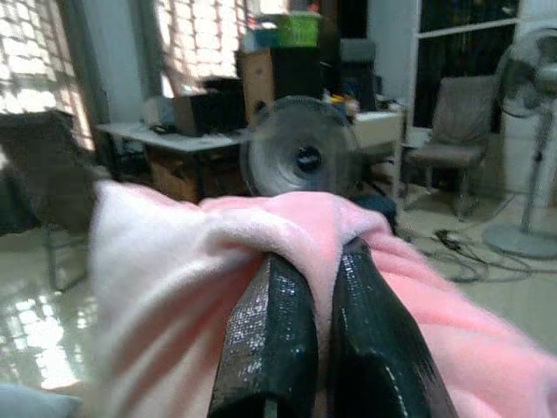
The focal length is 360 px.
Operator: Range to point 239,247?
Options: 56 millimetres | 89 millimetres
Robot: 89 millimetres
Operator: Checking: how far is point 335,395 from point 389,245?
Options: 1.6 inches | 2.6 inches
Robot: 2.6 inches
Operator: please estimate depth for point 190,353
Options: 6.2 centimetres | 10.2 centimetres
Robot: 10.2 centimetres
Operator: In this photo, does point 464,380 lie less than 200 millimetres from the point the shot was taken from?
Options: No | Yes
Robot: Yes
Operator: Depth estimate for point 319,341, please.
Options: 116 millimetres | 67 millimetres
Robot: 67 millimetres
